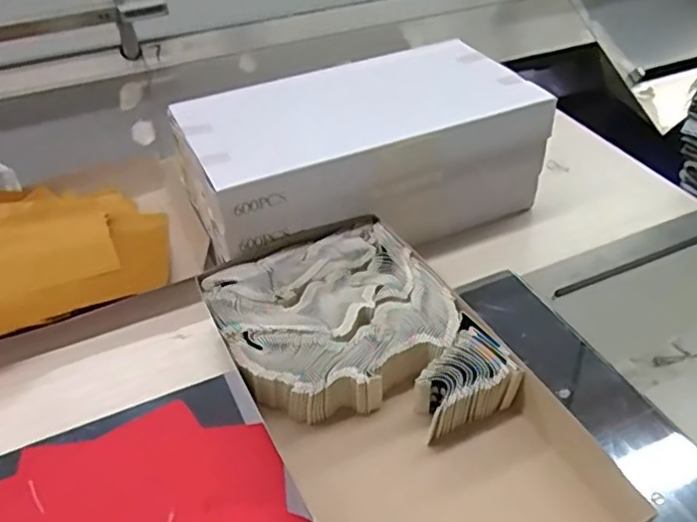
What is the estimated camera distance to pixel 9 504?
0.389 m

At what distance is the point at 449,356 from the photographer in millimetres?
429

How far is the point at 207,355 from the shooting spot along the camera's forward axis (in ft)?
1.664

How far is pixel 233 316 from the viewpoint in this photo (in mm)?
467

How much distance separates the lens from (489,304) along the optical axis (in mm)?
508

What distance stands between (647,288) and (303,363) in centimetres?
30.1

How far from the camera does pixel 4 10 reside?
1251mm

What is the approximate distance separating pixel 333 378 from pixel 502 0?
103.5 centimetres

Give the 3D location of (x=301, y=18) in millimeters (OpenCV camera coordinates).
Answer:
(-85, -433, 1150)

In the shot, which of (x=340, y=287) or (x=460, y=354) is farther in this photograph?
(x=340, y=287)

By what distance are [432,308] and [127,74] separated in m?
0.824

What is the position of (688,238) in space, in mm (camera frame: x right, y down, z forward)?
(313, -21, 592)

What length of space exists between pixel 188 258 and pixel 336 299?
166mm

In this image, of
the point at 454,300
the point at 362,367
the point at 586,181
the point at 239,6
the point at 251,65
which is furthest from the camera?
the point at 239,6

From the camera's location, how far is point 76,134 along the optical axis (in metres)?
0.980

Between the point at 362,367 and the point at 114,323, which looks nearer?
the point at 362,367

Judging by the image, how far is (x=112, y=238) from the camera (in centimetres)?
60.4

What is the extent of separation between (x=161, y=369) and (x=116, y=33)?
29.28 inches

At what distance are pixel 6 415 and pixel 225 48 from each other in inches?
31.29

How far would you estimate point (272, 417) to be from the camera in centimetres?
43.0

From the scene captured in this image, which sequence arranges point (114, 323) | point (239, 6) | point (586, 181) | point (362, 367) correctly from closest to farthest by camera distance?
point (362, 367), point (114, 323), point (586, 181), point (239, 6)

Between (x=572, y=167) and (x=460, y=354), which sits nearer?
(x=460, y=354)

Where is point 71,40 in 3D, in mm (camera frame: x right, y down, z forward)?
(-435, -346, 1009)
